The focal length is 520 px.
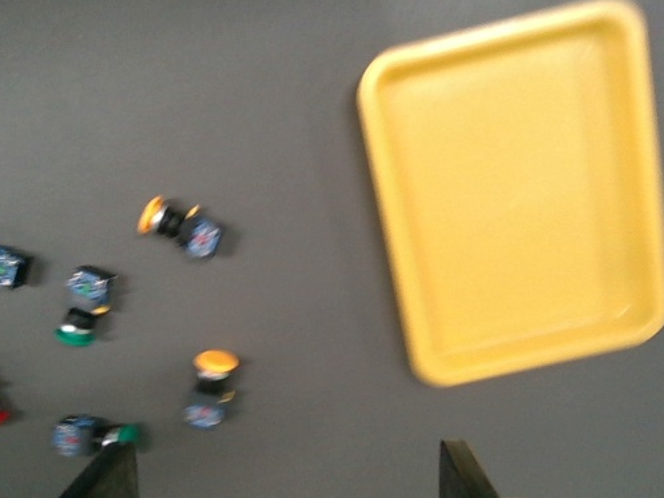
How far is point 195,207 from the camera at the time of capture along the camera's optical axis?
1.703 feet

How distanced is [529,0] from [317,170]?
0.840ft

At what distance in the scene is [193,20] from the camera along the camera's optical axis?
1.637ft

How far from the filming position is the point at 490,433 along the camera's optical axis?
22.77 inches

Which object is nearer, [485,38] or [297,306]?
[485,38]

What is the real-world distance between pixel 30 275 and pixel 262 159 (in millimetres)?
277

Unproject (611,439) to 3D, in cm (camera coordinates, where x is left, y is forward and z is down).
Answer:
(-31.7, 58.5, 21.8)

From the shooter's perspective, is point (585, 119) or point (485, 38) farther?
point (585, 119)

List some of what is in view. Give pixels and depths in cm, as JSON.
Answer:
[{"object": "tray", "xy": [629, 155], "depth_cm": 51.9}, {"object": "buttons", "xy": [211, 385], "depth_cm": 53.0}]

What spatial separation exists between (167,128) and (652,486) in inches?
26.46

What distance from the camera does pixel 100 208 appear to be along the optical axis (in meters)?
0.524

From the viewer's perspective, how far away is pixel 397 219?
0.505m

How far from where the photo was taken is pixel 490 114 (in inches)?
20.45

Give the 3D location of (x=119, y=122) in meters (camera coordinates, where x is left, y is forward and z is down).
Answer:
(0.211, 0.512, -0.126)

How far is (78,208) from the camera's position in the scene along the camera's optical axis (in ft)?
1.718

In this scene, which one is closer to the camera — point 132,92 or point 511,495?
point 132,92

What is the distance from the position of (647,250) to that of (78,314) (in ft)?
1.902

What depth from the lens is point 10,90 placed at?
503 mm
